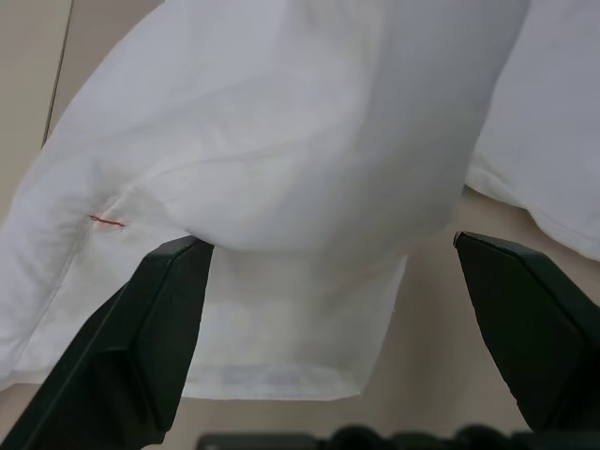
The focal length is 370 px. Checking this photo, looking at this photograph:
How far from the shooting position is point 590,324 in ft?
0.200

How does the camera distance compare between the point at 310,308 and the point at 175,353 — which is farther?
the point at 310,308

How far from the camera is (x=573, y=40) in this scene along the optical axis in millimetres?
153

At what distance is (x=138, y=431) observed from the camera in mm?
67

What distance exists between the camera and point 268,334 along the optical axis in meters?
0.127

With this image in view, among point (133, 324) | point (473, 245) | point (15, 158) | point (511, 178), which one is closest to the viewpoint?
point (133, 324)

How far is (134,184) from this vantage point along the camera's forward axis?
11.0cm

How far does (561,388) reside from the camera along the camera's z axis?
2.54 inches

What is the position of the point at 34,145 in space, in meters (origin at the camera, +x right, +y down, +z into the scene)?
(-0.134, -0.042, 0.188)

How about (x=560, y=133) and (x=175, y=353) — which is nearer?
(x=175, y=353)

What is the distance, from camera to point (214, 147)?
108 mm

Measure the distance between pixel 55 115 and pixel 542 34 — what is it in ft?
0.778

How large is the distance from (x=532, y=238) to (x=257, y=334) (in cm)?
10.6

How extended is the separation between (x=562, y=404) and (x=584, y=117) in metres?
0.127

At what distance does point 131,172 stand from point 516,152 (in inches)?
5.59

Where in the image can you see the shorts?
(301, 141)

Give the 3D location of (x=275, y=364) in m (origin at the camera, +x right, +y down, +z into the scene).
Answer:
(-0.007, 0.047, 0.127)

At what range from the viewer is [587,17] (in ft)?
0.507
